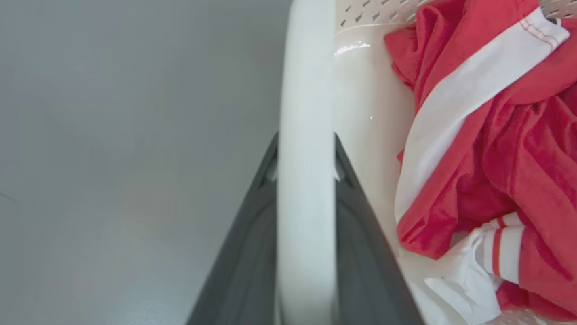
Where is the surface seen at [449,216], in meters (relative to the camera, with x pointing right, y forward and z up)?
(0.087, 0.180, -0.029)

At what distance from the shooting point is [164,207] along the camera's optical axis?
0.307 m

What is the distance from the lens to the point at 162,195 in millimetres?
306

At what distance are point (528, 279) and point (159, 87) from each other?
304 mm

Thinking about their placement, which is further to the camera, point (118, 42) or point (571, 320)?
point (118, 42)

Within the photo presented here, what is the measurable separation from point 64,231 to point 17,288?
2.24 inches

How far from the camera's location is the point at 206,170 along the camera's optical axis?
31.4 cm

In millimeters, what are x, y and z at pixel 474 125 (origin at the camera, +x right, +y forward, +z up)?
(93, 161, 18)

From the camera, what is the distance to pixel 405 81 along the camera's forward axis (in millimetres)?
191

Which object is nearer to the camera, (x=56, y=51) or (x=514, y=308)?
(x=514, y=308)

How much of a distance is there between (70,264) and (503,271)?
0.320m

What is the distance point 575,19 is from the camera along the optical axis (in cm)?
16.9

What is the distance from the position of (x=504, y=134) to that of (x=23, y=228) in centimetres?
35.8

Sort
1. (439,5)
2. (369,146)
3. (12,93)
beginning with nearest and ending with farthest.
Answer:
(439,5), (369,146), (12,93)

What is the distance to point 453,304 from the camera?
18.5 centimetres

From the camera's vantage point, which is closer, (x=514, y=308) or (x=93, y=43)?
(x=514, y=308)

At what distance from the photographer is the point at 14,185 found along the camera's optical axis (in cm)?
27.7

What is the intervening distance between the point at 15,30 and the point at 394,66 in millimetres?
314

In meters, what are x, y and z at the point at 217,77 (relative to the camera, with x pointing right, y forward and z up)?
(-0.068, 0.312, 0.082)

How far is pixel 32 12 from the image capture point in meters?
0.270

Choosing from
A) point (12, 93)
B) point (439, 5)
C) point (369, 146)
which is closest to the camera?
point (439, 5)

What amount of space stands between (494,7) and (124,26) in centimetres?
29.2

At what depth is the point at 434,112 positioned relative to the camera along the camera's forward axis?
6.55 inches
